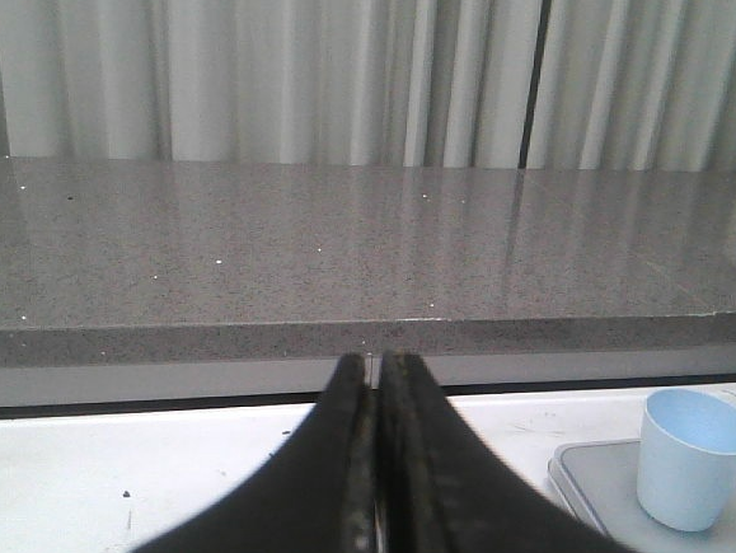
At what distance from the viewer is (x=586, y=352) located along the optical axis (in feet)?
2.217

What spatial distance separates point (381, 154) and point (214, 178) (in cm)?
34.0

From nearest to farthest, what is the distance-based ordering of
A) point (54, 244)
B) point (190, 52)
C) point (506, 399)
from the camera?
point (506, 399), point (54, 244), point (190, 52)

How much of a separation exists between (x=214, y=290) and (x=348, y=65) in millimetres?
619

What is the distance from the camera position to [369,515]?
74 mm

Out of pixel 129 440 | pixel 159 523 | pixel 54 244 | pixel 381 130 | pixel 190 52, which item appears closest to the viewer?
pixel 159 523

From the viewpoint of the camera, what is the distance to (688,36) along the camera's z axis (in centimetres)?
119.1

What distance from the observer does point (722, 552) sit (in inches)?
17.70

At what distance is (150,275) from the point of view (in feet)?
2.281

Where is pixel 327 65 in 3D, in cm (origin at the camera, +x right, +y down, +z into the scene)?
(-7.4, -38.7, 113.5)

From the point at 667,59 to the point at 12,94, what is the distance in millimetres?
1188

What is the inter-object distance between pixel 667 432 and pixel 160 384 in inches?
17.82

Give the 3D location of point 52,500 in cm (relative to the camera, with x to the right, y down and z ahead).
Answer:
(-25.4, 18.0, 51.9)

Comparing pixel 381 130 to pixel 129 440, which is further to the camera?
pixel 381 130

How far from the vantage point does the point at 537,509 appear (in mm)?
70

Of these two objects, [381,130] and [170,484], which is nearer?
[170,484]

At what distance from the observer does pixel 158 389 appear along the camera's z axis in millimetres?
625

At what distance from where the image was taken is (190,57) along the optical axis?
3.507 feet

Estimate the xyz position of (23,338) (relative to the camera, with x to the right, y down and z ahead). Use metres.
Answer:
(-0.313, 0.056, 0.582)

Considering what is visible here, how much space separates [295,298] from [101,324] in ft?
0.610

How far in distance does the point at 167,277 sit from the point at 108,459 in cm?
20.3

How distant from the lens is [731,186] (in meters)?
1.185

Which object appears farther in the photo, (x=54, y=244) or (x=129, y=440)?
(x=54, y=244)
